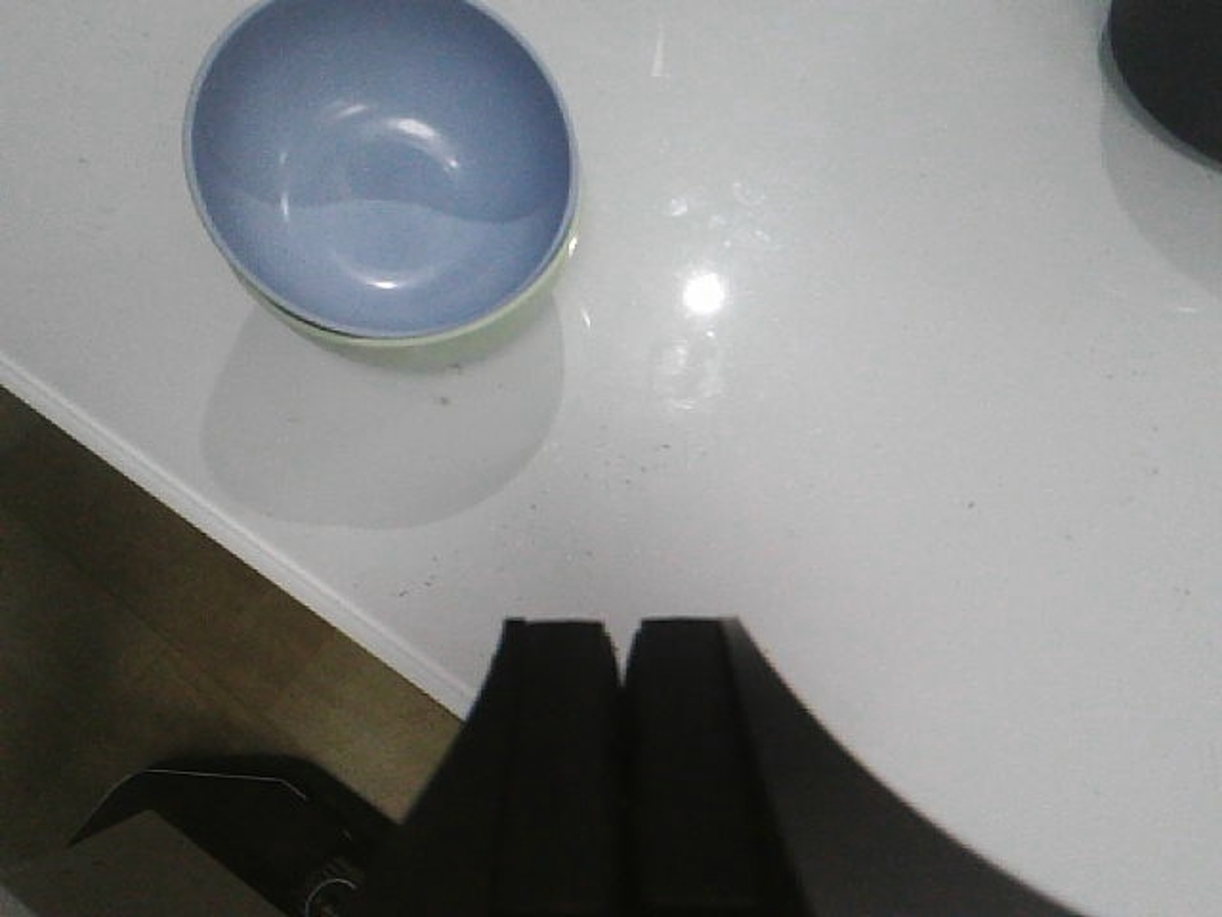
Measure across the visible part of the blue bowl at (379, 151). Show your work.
Real span ≈ 13.3 cm
Edges: (188, 170), (575, 170)
Span in the image = 575 - 188 = 387 px
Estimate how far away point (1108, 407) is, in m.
0.381
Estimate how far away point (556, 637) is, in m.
0.106
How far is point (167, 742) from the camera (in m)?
1.068
